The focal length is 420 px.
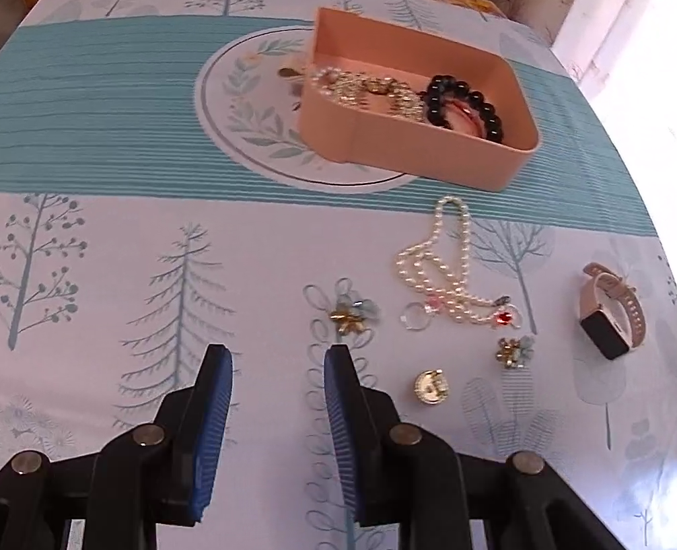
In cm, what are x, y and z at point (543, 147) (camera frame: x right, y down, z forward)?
(19.1, -11.1, 33.3)

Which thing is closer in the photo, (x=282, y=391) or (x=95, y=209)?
(x=282, y=391)

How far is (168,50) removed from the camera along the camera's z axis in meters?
0.30

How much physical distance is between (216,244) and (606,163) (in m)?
0.38

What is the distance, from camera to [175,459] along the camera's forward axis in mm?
73

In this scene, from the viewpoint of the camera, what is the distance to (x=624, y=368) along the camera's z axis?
0.813ft

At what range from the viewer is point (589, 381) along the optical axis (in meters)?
0.24

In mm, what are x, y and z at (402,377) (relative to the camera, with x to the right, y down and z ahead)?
(35, 55, 215)

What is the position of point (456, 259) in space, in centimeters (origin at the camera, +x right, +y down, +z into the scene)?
(7.5, -0.9, 25.6)

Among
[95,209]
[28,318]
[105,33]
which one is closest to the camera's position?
[28,318]

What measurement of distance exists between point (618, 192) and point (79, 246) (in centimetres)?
45.3

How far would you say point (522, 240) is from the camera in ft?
0.91

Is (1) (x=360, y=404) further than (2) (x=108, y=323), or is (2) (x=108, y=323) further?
(2) (x=108, y=323)

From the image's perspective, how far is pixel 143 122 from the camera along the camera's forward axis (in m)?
0.26

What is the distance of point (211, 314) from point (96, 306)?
0.06 metres

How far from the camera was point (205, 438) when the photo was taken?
0.08 m

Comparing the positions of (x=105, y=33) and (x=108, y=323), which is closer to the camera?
(x=108, y=323)

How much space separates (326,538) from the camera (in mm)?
171

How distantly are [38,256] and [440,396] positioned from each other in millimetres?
243

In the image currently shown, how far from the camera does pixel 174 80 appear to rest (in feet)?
0.92

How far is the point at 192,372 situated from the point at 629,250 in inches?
14.06

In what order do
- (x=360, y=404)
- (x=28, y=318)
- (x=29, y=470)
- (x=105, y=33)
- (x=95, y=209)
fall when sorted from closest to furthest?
(x=29, y=470) → (x=360, y=404) → (x=28, y=318) → (x=95, y=209) → (x=105, y=33)

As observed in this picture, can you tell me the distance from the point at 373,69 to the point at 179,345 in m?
0.28
